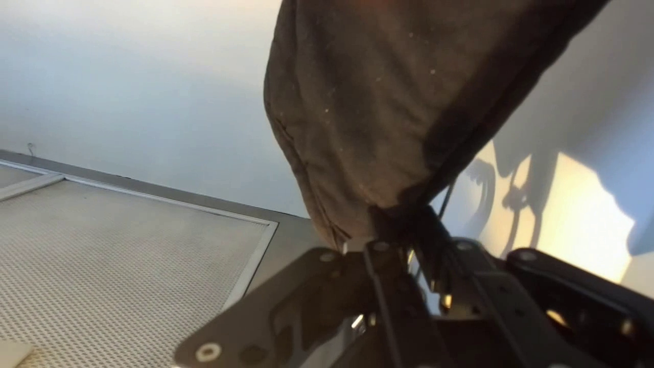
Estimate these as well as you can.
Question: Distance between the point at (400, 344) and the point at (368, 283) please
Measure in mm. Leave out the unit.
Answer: 48

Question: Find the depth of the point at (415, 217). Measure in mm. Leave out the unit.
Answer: 151

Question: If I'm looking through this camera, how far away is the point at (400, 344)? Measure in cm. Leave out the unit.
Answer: 7.4

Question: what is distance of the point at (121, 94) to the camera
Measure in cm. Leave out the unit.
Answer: 44.6

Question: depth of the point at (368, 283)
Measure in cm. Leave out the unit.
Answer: 12.2

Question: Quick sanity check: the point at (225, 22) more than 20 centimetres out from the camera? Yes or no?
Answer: Yes.

